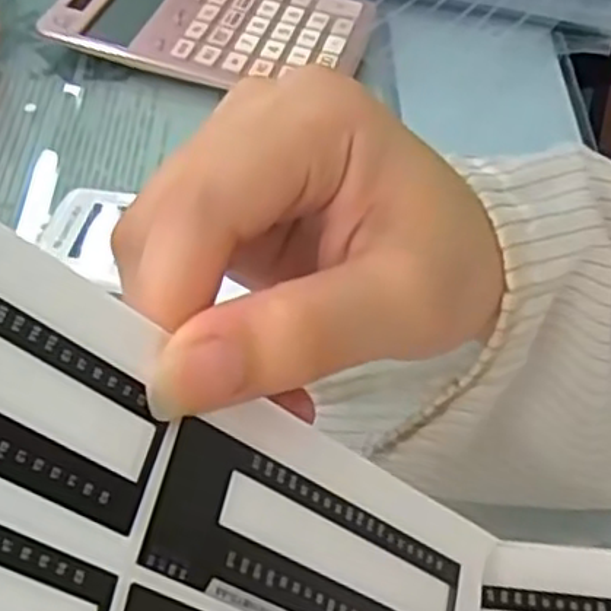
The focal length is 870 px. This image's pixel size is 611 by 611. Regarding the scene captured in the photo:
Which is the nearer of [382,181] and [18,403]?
[18,403]

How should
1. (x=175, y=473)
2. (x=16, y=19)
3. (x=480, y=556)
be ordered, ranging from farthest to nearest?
(x=16, y=19) > (x=480, y=556) > (x=175, y=473)

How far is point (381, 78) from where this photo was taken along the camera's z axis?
1.585ft

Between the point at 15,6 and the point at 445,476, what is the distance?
0.395m

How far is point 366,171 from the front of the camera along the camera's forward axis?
0.621 ft

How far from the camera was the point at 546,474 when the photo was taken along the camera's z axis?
30.0 centimetres

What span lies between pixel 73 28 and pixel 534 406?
1.100 feet

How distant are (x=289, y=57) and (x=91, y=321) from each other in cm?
34.4

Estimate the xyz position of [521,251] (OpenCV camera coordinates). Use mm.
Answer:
(52, -13, 214)

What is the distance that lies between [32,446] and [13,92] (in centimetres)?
36.8

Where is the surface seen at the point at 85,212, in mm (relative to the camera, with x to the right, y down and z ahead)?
(-99, -42, 382)

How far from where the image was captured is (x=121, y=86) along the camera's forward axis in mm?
473

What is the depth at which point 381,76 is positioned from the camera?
0.484 metres

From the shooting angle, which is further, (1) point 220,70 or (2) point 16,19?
(2) point 16,19

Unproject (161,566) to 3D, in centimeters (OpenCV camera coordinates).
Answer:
(-2.6, 4.7, 16.0)

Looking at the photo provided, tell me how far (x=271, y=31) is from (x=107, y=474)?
1.237 feet

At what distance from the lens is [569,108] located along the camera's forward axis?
1.649 feet

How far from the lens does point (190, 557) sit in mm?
164

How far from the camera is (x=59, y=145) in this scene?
0.439 metres

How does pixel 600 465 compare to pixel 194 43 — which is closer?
pixel 600 465

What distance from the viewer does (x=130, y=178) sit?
42.7cm

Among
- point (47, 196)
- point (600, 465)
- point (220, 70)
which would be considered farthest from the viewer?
point (220, 70)

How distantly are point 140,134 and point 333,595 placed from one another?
316mm
